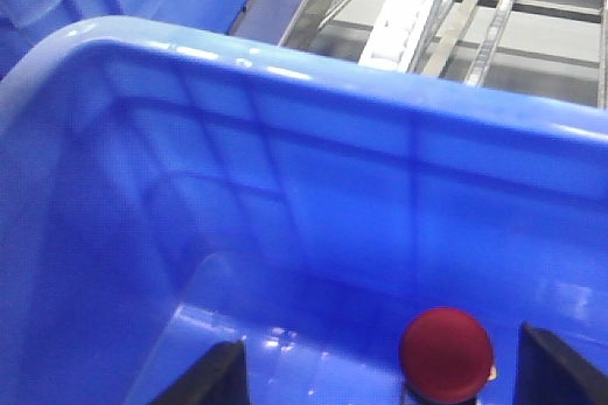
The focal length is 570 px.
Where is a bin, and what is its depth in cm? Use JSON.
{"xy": [208, 188], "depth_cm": 27.9}
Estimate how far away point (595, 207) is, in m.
0.201
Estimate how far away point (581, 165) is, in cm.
18.7
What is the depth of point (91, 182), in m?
0.236
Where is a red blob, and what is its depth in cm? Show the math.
Position in the image: (447, 360)
Edges: (429, 309), (463, 400)
Span in pixels = √((463 - 429)² + (400 - 309)²) = 97 px
Physical span ≈ 3.8 cm
Distance = focal length × physical span / span in pixels = 570 × 3.8 / 97 = 22.3 cm
